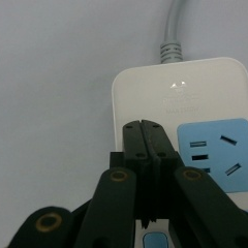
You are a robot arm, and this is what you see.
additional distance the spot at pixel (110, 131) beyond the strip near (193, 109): 0.033 m.
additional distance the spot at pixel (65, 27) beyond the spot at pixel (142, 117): 0.048 m.
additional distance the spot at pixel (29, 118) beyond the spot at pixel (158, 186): 0.078 m.
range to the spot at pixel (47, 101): 0.155 m.
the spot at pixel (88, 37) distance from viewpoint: 0.160 m.
